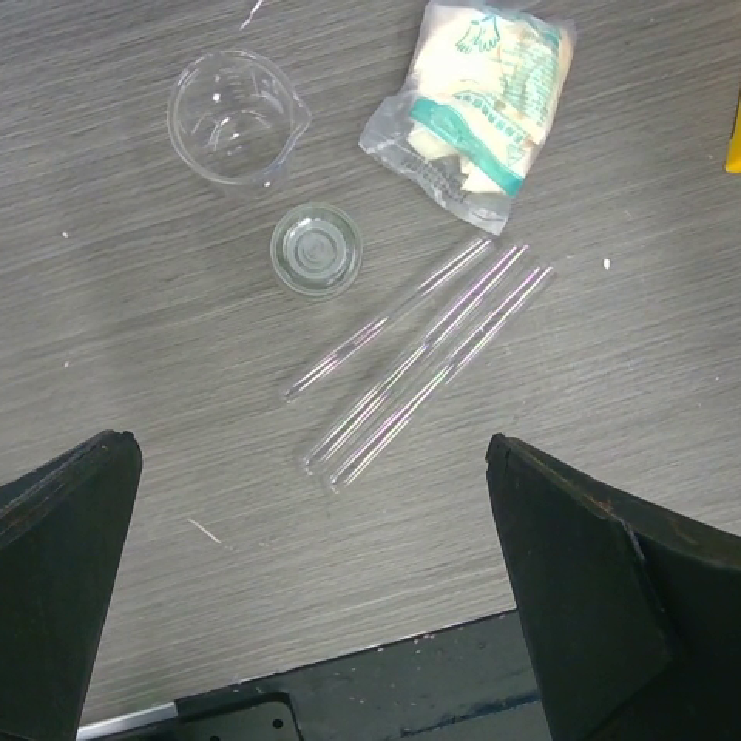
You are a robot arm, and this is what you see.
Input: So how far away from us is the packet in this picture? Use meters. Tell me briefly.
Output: Maybe 0.307 m.
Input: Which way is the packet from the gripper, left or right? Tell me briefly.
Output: Right for the packet.
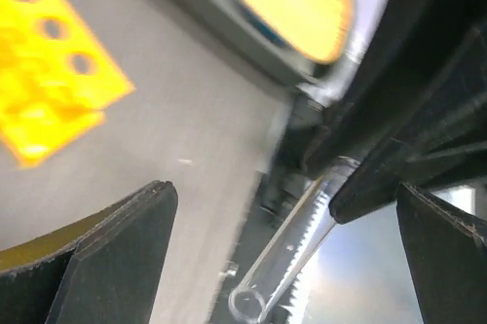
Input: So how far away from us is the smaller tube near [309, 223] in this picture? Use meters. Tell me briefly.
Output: Maybe 0.159 m.
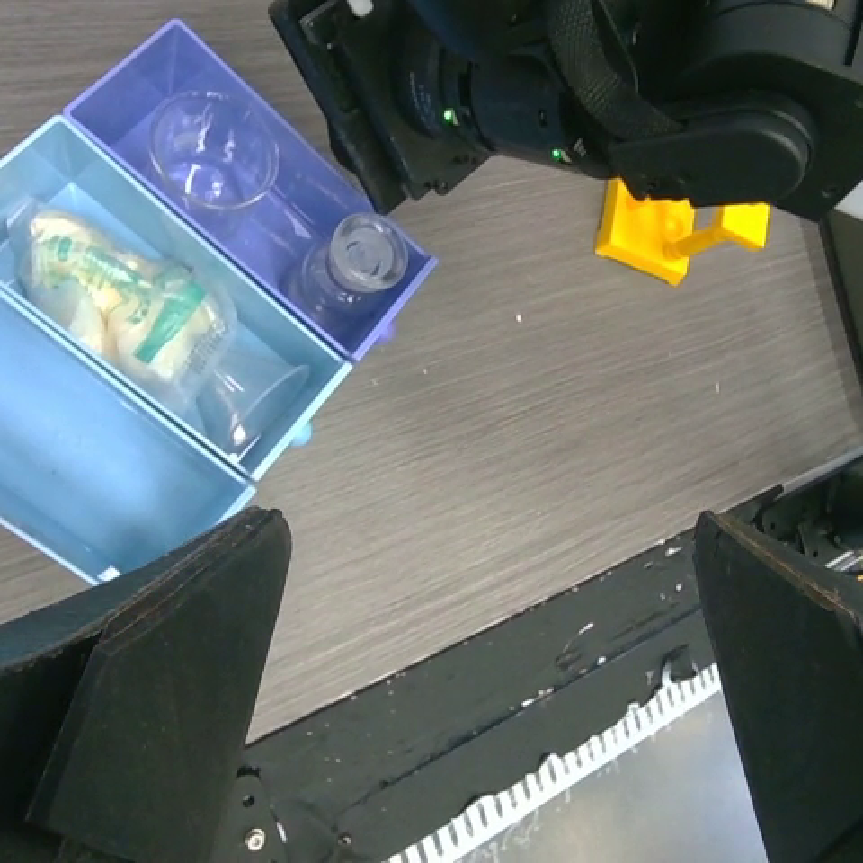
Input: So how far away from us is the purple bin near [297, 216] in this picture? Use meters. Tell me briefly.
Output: Maybe 0.410 m.
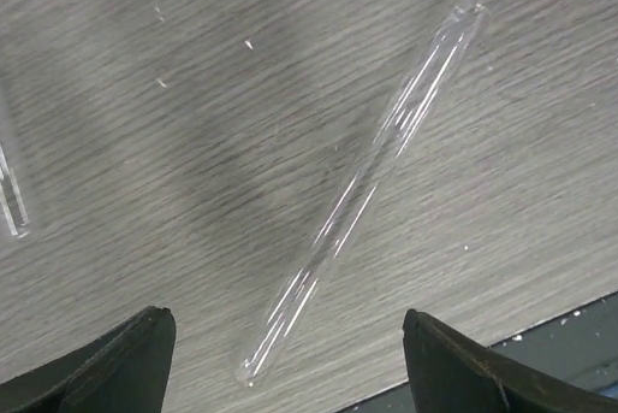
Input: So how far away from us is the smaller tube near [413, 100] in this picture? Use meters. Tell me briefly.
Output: Maybe 0.183 m.
